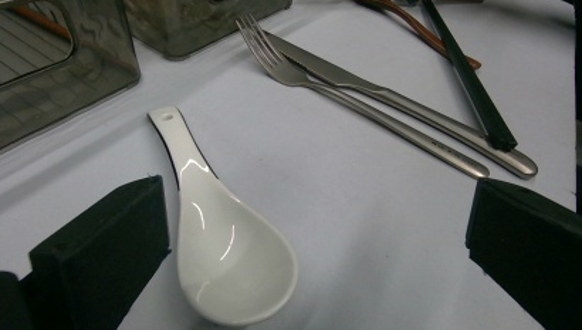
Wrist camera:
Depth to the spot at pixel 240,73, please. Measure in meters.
0.219 meters
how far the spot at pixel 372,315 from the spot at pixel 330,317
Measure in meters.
0.018 meters
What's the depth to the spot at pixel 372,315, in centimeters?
12.7 centimeters
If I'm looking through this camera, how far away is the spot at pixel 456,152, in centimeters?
19.3 centimeters
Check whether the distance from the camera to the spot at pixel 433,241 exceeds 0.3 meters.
Nope
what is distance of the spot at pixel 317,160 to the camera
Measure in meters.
0.177 meters
